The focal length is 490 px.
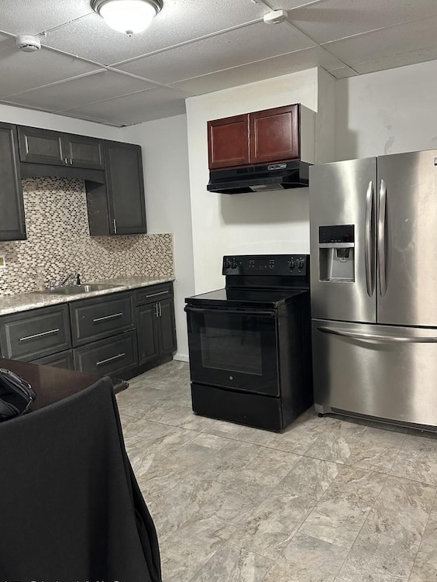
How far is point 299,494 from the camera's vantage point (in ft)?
8.09

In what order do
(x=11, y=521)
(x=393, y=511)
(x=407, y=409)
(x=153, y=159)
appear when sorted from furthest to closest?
(x=153, y=159)
(x=407, y=409)
(x=393, y=511)
(x=11, y=521)

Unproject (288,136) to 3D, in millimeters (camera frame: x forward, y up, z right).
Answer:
(3214, 1017, 460)

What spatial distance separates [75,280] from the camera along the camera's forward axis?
14.8ft

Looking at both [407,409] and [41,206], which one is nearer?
[407,409]

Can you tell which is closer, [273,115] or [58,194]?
[273,115]

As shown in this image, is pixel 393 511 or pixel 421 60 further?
pixel 421 60

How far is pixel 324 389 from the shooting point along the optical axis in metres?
3.30

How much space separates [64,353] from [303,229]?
201cm

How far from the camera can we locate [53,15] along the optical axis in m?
2.35

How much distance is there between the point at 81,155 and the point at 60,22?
1.79 metres

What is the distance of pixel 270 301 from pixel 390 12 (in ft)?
5.56

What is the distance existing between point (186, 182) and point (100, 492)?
3951 mm

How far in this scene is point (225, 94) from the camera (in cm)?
377

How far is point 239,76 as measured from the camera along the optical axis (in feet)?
11.3

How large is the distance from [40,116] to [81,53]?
1.46 metres

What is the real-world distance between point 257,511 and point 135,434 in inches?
45.9

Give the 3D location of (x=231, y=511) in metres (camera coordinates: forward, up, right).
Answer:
(2.34, -1.05, 0.06)

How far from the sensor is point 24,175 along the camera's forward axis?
375 centimetres

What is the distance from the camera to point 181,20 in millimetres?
2483

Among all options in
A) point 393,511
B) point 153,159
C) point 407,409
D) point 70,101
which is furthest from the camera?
point 153,159

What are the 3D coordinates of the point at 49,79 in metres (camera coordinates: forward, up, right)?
(3.30, 1.44, -1.15)

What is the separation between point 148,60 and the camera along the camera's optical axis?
9.92 feet
